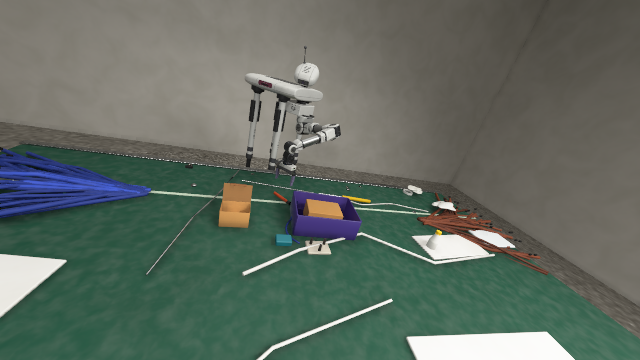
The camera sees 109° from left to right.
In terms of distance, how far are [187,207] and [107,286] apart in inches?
19.38

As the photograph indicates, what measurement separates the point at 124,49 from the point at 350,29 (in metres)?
3.071

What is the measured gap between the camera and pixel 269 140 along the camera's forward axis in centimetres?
391.2

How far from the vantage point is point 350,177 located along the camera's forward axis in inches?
165.82

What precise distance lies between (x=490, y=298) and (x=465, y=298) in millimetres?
157

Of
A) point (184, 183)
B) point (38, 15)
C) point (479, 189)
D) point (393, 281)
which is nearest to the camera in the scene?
point (393, 281)

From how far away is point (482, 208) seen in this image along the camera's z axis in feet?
14.532

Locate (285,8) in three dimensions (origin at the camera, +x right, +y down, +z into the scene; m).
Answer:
(-0.474, -2.355, 3.138)

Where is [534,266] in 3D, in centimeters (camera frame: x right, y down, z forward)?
(137.4, 55.4, 146.3)

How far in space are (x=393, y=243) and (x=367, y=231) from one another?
0.534ft

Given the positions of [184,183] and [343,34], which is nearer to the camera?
[184,183]

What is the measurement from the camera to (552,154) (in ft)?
11.933

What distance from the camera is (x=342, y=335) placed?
0.784 meters

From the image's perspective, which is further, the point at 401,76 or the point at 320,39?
the point at 401,76

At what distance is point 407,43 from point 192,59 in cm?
328.4

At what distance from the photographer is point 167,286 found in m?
0.790

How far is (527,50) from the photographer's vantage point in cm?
414.3

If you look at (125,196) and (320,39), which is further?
(320,39)

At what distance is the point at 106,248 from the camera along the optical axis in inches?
34.02

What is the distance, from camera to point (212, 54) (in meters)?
3.179

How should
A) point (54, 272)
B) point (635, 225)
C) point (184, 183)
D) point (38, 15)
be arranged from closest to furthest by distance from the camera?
1. point (54, 272)
2. point (184, 183)
3. point (38, 15)
4. point (635, 225)

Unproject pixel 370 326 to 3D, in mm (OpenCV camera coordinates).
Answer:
(185, 538, 839)

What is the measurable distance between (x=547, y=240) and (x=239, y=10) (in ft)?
18.541
